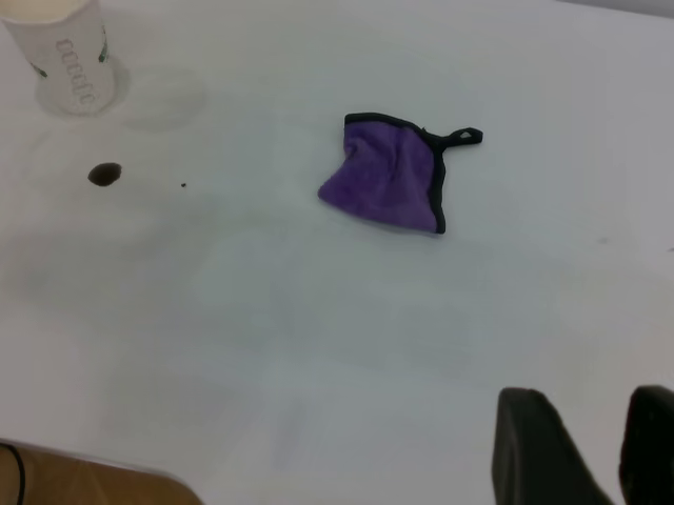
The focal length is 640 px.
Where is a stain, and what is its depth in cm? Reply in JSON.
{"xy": [103, 174], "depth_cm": 57.8}
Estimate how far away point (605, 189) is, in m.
0.575
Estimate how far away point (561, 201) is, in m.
0.569
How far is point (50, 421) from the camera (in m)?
0.464
